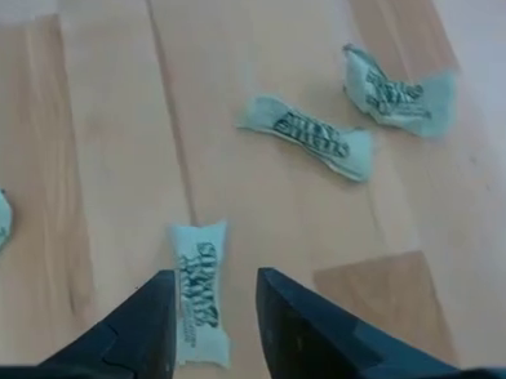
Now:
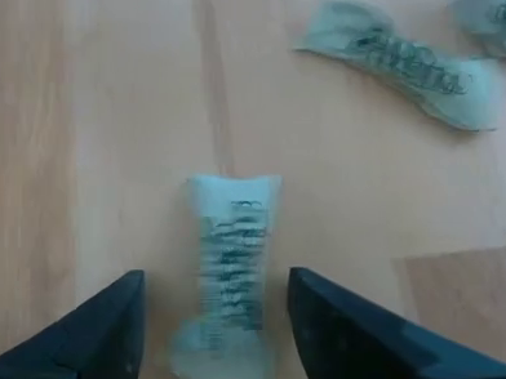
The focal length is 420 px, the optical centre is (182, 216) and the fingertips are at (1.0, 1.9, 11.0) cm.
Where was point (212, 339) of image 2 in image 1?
[190, 334]
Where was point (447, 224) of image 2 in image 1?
[344, 246]
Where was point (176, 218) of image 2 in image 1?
[161, 256]
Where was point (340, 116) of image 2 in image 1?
[271, 174]
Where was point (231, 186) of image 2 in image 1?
[195, 232]
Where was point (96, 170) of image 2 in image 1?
[103, 226]
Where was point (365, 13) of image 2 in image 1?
[284, 102]
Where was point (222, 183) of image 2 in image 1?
[189, 230]
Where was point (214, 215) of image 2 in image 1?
[185, 253]
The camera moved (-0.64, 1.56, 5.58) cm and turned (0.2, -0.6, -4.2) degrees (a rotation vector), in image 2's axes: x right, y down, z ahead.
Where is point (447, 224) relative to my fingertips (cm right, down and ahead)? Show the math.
Same point in image 1: (344, 246)
Lens distortion: small
With the camera's turn undone = (344, 246) rotated by (-0.2, 0.6, 4.2) degrees = (346, 260)
Parallax in x = 346 − 447 = -101 px
Pixels from centre = 346 − 182 = 164 px
Depth = (focal length × move right − pixels from centre × move ahead) ÷ parallax = (420 × (-0.64) − 164 × 5.58) ÷ (-101) = (-268.8 − 915.12) ÷ (-101) = -1183.92 ÷ (-101) = 11.7 cm
Right of the camera = (x − centre x) × depth ÷ focal length = (447 − 182) × 11.7 ÷ 420 = 7.4 cm
Down from the camera = (y − centre y) × depth ÷ focal length = (224 − 216) × 11.7 ÷ 420 = 0.2 cm
Offset = (right, down, depth) − fingertips = (7.4, 0.2, 11.7) − (1.0, 1.9, 11.0) = (6.4, -1.7, 0.7) cm
Between the fingers? no
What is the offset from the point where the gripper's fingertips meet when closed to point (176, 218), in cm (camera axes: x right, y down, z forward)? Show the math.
Same point in image 1: (161, 256)
Lens distortion: small
With the camera's turn undone = (161, 256) rotated by (-0.2, 0.6, 4.2) degrees = (162, 256)
Parallax in y = 256 − 218 = 38 px
Pixels from centre = 256 − 216 = 40 px
Depth = (focal length × move down − pixels from centre × move ahead) ÷ parallax = (420 × 1.56 − 40 × 5.58) ÷ 38 = (655.2 − 223.2) ÷ 38 = 432 ÷ 38 = 11.4 cm
Right of the camera = (x − centre x) × depth ÷ focal length = (176 − 182) × 11.4 ÷ 420 = -0.2 cm
Down from the camera = (y − centre y) × depth ÷ focal length = (218 − 216) × 11.4 ÷ 420 = 0.1 cm
Offset = (right, down, depth) − fingertips = (-0.2, 0.1, 11.4) − (1.0, 1.9, 11.0) = (-1.2, -1.8, 0.4) cm
Between the fingers? maybe
